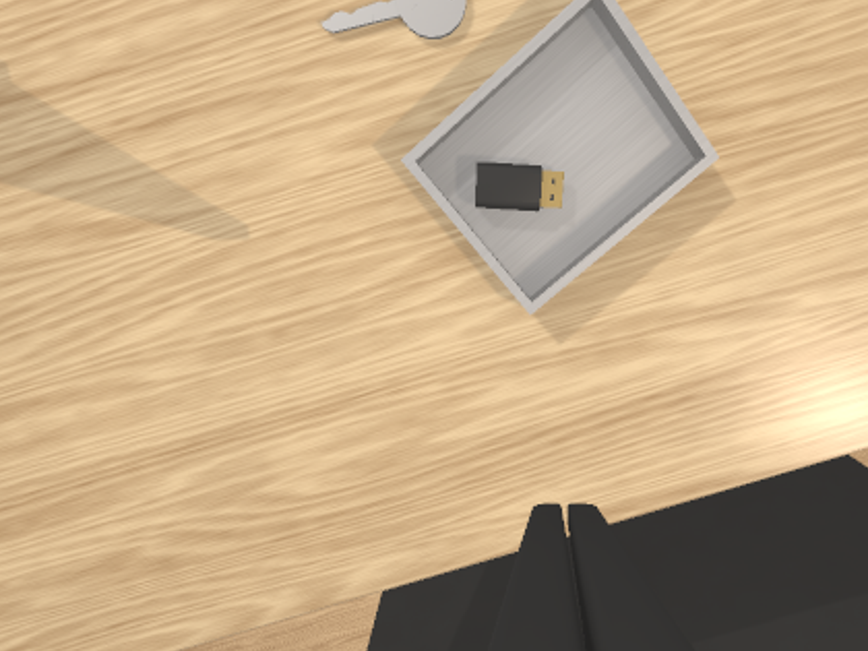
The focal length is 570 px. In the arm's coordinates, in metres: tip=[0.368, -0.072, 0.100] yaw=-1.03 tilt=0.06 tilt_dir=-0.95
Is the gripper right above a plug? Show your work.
Plug: at (517, 187)
Spot straight below the gripper: (522, 361)
Error right in the image ~ -0.002 m
Error up in the image ~ 0.076 m
Image right, in the arm's axes = (cos(yaw), sin(yaw)) = (cos(-1.03), sin(-1.03)) = (0.515, -0.857)
Image up, in the arm's axes = (-sin(yaw), cos(yaw)) = (0.857, 0.515)
Move = error right * image right + error up * image up = -0.002 * (0.515, -0.857) + 0.076 * (0.857, 0.515) = (0.064, 0.041) m
New position = tip + move = (0.368, -0.072) + (0.064, 0.041) = (0.432, -0.031) m
Distance to move = sqrt(0.064**2 + 0.041**2) = 0.076 m
Lined up (within 0.02 m)? 0.076 >= 0.02, so no
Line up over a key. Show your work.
Key: at (414, 11)
Spot straight below the gripper: (522, 361)
Error right in the image ~ -0.040 m
Error up in the image ~ 0.139 m
Image right, in the arm's axes = (cos(yaw), sin(yaw)) = (cos(-1.03), sin(-1.03)) = (0.515, -0.857)
Image up, in the arm's axes = (-sin(yaw), cos(yaw)) = (0.857, 0.515)
Move = error right * image right + error up * image up = -0.040 * (0.515, -0.857) + 0.139 * (0.857, 0.515) = (0.099, 0.106) m
New position = tip + move = (0.368, -0.072) + (0.099, 0.106) = (0.467, 0.034) m
Distance to move = sqrt(0.099**2 + 0.106**2) = 0.145 m
Lined up before the move (within 0.02 m)? 0.145 >= 0.02, so no
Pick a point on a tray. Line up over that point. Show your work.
Tray: at (573, 129)
Spot straight below the gripper: (522, 361)
Error right in the image ~ 0.021 m
Error up in the image ~ 0.098 m
Image right, in the arm's axes = (cos(yaw), sin(yaw)) = (cos(-1.03), sin(-1.03)) = (0.515, -0.857)
Image up, in the arm's axes = (-sin(yaw), cos(yaw)) = (0.857, 0.515)
Move = error right * image right + error up * image up = 0.021 * (0.515, -0.857) + 0.098 * (0.857, 0.515) = (0.095, 0.032) m
New position = tip + move = (0.368, -0.072) + (0.095, 0.032) = (0.463, -0.040) m
Distance to move = sqrt(0.095**2 + 0.032**2) = 0.100 m
Lined up before the move (within 0.02 m)? 0.100 >= 0.02, so no
